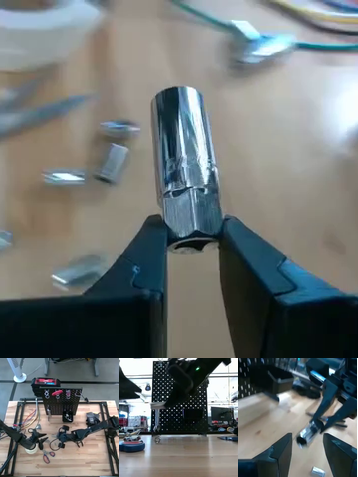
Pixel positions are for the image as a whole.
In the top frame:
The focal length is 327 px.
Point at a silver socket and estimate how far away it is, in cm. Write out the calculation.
Pixel: (182, 164)
Edges: (155, 171), (216, 165)
Size in pixels = √((216 − 155)² + (171 − 165)²) = 61 px
Actual size ≈ 2.0 cm
Depth = focal length × actual size / size in pixels = 327 × 2.0 / 61 = 10.7 cm
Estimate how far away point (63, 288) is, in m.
0.187
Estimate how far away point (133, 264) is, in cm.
7.2
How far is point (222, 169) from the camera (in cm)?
24.2
